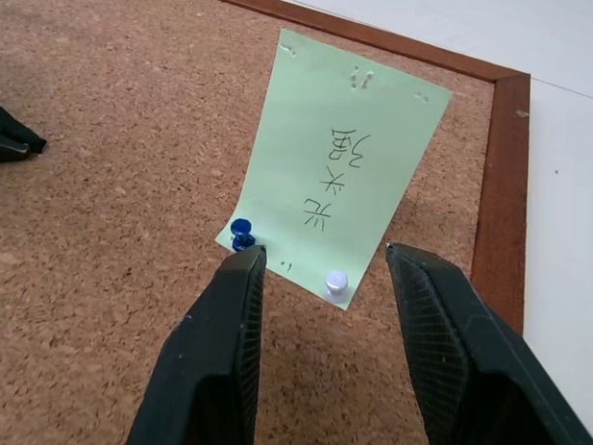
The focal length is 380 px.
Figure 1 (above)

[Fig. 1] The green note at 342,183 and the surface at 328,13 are 172 mm apart.
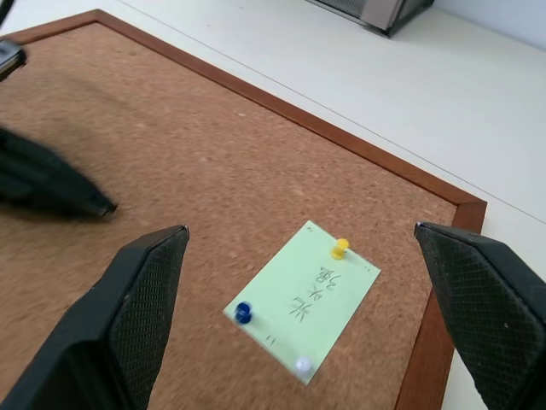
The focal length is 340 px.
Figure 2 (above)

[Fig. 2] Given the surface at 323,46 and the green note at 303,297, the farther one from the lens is the surface at 323,46.
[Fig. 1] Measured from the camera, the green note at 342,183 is 121 mm away.
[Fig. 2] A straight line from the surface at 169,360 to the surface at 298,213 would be 108 mm long.
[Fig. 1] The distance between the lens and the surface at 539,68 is 231 mm.
